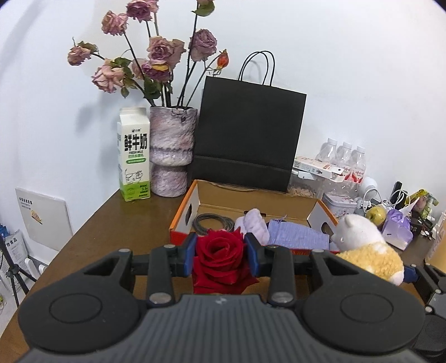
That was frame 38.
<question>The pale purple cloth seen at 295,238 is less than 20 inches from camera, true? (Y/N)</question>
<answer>Y</answer>
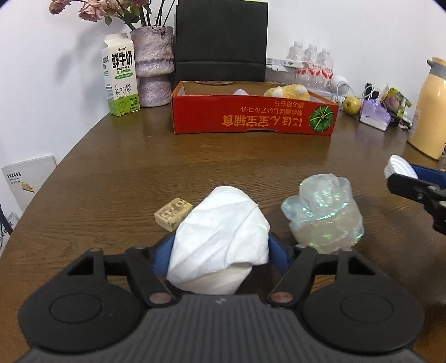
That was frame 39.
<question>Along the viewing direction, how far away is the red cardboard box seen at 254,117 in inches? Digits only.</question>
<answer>14.1</answer>
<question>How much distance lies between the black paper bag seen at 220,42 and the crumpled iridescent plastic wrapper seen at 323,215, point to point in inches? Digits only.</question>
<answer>21.4</answer>
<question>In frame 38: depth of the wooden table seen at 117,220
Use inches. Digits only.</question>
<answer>16.5</answer>
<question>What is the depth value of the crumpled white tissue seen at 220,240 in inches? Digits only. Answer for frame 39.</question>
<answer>5.1</answer>
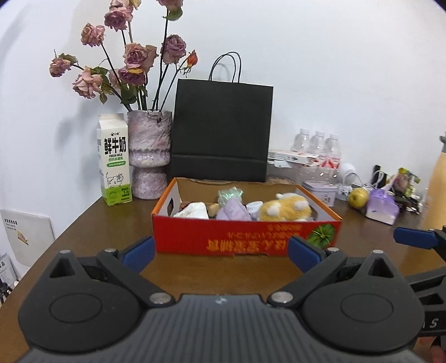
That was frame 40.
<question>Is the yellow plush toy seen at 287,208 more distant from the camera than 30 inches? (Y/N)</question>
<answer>N</answer>
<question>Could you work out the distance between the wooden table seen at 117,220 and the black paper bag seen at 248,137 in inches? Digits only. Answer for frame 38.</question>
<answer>14.4</answer>
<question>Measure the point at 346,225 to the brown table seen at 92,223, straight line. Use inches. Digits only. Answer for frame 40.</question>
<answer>24.2</answer>
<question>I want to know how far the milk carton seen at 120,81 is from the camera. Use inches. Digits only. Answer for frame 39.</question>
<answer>17.5</answer>
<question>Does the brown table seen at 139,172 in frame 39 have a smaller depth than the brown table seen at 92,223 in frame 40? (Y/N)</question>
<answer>Y</answer>
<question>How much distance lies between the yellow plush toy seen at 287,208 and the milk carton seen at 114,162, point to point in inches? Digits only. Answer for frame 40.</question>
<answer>16.3</answer>
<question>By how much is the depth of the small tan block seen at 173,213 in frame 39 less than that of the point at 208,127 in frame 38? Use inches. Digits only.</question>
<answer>12.3</answer>
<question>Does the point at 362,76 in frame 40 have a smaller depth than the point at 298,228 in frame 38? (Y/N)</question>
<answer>N</answer>
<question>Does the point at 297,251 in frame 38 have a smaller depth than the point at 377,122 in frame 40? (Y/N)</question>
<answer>Y</answer>
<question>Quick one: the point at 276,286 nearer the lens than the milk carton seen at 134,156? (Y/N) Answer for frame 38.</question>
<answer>Y</answer>
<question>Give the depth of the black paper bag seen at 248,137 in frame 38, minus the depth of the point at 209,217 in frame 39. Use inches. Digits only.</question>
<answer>13.8</answer>
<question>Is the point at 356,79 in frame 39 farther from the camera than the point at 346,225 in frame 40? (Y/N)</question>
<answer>Y</answer>
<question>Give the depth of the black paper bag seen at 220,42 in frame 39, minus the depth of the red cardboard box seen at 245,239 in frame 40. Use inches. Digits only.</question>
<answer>5.9</answer>
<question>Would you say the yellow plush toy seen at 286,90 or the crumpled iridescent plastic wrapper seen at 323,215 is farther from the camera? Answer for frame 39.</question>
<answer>yellow plush toy</answer>
